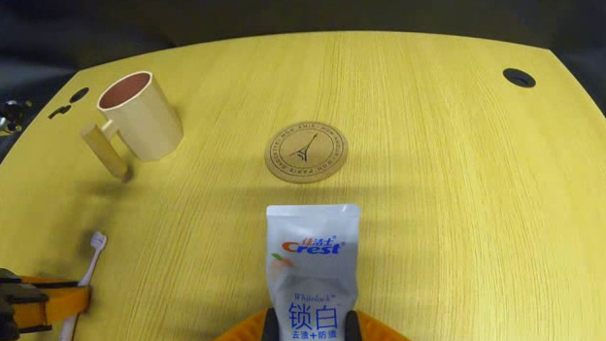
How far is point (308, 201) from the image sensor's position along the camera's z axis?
309mm

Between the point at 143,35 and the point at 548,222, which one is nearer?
the point at 548,222

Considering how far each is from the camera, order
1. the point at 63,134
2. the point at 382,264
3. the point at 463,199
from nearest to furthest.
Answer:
the point at 382,264 < the point at 463,199 < the point at 63,134

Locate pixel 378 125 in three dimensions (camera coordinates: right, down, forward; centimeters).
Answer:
(9.0, -6.1, 36.5)

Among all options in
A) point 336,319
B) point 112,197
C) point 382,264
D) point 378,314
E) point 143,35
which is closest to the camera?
point 336,319

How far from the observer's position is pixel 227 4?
465 millimetres

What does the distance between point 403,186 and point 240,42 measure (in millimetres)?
464

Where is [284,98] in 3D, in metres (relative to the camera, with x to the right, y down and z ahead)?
(-0.027, -0.114, 0.425)

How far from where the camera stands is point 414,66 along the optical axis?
43.9 cm

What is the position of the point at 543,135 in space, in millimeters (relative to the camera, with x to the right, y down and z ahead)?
(310, -55, 315)

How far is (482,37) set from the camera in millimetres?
464

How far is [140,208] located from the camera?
33.0 centimetres

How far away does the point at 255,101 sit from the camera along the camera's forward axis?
1.410 feet

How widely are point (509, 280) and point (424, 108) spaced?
0.841ft

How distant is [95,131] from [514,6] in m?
0.65

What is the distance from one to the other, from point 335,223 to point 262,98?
327 mm

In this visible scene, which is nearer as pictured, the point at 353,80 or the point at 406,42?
the point at 353,80

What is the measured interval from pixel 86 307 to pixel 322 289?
0.959ft

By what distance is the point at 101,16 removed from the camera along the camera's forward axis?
1.500 ft

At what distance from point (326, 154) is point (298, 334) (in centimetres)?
24.7

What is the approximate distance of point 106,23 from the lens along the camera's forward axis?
0.48 m

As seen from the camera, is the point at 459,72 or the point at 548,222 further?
the point at 459,72

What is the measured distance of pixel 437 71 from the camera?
42.4 centimetres
